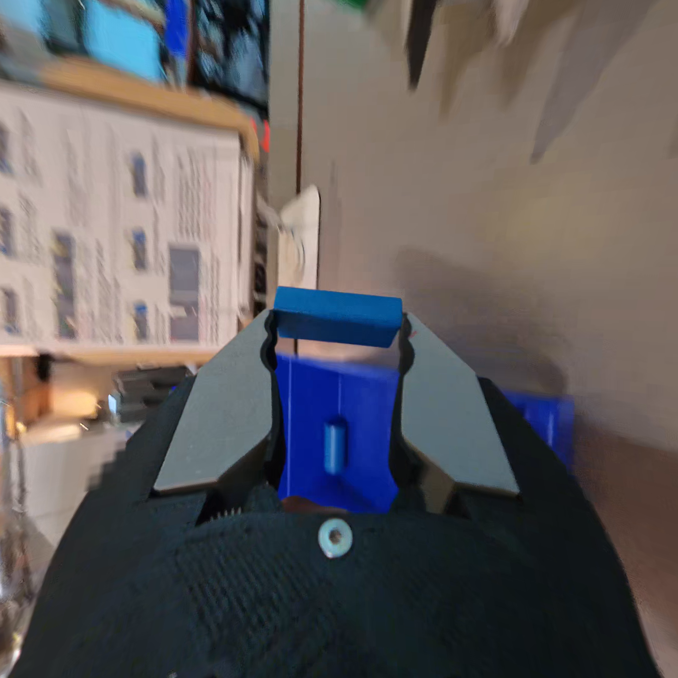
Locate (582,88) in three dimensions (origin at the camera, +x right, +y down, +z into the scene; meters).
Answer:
(0.156, -0.161, 0.182)

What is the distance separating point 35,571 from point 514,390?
7498 millimetres

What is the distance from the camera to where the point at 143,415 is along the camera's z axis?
1.671m

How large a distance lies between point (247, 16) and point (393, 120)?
297.2 centimetres

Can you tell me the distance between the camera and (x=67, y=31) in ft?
15.028

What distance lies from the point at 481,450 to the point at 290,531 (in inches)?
1.87

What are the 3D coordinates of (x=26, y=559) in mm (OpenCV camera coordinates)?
(-4814, 3393, 4384)

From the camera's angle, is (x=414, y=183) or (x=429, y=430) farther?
(x=414, y=183)

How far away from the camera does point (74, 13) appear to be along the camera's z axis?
4.481m

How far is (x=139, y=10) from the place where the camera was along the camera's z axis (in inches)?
159.70

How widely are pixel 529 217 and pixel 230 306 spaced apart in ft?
1.134

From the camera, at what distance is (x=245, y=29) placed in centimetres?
225.6

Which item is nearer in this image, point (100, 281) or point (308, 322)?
point (308, 322)

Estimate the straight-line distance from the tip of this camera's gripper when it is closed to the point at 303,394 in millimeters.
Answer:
256

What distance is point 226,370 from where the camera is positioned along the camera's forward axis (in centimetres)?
9.3

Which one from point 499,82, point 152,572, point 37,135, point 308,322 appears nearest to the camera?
point 152,572

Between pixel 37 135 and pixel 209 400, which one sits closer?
pixel 209 400

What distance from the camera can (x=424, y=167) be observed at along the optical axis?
28.8 cm

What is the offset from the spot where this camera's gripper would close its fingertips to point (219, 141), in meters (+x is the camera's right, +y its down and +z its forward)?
(-0.156, -0.243, 0.218)

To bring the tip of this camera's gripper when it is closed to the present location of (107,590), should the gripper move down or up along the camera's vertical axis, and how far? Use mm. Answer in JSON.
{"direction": "down", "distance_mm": 55}

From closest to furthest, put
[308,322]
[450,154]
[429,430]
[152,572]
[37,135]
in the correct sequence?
[152,572]
[429,430]
[308,322]
[450,154]
[37,135]

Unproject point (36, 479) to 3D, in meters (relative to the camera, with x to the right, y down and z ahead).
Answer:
(-4.640, 2.156, 4.359)

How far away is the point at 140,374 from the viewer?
53.86 inches

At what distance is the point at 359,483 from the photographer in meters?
0.376

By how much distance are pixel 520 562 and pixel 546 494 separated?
0.020 metres

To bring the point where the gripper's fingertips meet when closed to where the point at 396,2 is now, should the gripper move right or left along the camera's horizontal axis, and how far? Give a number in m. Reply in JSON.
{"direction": "right", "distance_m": 0.064}

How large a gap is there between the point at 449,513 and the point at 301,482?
1.209 feet
